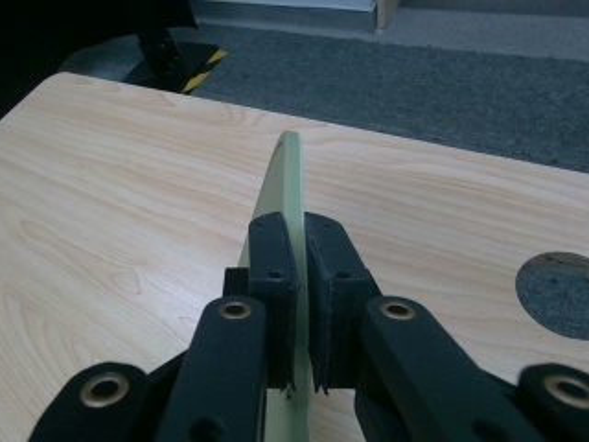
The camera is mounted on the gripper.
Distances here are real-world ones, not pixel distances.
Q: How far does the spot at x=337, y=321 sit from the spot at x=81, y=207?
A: I'd say 0.314 m.
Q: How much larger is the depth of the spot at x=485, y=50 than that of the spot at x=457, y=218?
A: My estimate is 0.965 m.
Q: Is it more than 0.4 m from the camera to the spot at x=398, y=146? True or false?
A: false
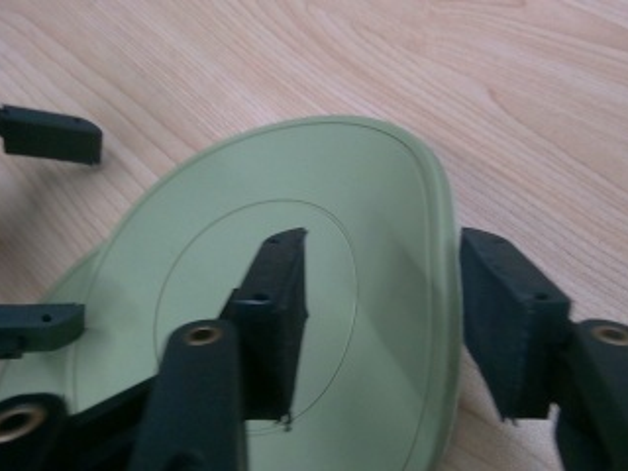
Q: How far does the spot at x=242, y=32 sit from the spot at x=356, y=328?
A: I'd say 0.193 m.
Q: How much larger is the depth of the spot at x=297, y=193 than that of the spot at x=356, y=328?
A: My estimate is 0.044 m.
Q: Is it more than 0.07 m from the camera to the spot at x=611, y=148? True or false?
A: true
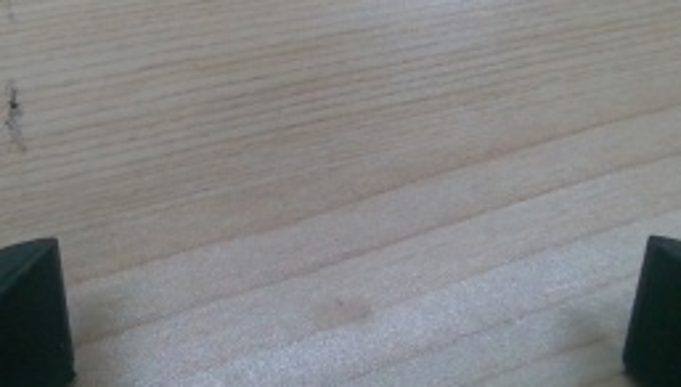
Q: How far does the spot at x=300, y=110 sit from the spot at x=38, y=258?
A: I'd say 0.065 m.
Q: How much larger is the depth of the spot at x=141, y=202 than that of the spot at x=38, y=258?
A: My estimate is 0.036 m.
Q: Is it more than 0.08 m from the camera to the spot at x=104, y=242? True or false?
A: true
